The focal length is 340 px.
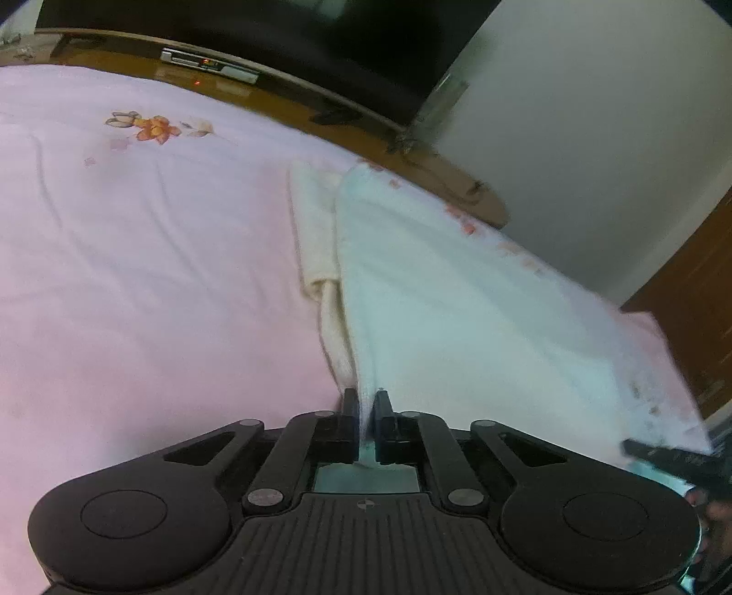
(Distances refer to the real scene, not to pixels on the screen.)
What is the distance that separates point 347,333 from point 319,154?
0.720ft

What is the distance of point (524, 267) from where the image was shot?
1.398 ft

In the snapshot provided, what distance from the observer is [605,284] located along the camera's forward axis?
1.552 m

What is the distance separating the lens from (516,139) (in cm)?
101.0

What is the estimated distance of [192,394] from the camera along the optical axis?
0.131m

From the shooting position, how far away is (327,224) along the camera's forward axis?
0.238 m

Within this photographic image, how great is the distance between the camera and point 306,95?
69.5 centimetres

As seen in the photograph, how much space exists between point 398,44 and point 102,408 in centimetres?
84.6

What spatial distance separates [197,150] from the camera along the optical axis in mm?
210

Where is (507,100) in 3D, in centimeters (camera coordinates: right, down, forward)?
(47.4, -72.2, 90.2)

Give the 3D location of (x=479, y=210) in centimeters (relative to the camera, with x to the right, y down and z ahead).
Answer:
(30.9, -28.8, 86.1)

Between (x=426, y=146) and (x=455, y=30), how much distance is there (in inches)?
18.47

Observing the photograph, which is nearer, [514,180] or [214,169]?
[214,169]

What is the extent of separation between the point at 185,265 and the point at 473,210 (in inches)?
31.55

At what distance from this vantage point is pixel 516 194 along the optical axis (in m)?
1.171

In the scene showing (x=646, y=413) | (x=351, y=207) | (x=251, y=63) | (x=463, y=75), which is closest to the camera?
(x=351, y=207)

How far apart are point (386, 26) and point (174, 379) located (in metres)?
0.816

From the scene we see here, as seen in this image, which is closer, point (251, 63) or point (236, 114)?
point (236, 114)

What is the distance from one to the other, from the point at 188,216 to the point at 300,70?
67.6 centimetres

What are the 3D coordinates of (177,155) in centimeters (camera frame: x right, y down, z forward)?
(-13.4, -11.4, 19.7)

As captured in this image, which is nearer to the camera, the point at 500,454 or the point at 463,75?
the point at 500,454

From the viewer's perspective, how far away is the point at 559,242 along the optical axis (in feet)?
4.394

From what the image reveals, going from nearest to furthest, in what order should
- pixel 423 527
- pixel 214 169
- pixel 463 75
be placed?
1. pixel 423 527
2. pixel 214 169
3. pixel 463 75
